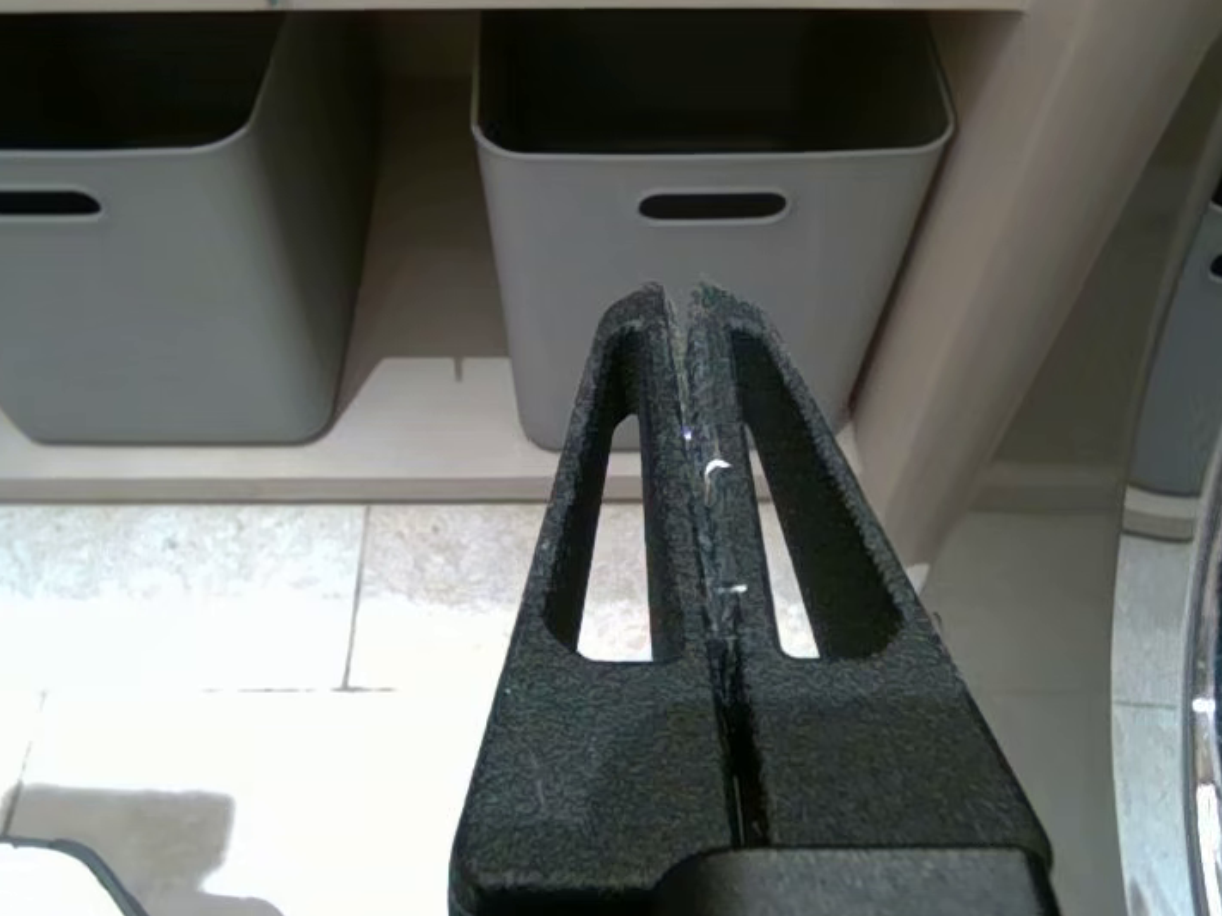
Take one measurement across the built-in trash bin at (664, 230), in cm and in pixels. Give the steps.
Physical span ≈ 23.4 cm
Endpoints: (492, 230), (910, 230)
Span in the image = 910 - 492 = 418 px
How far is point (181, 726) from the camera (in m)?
0.732
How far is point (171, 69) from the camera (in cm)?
86.7
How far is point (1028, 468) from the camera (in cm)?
51.2
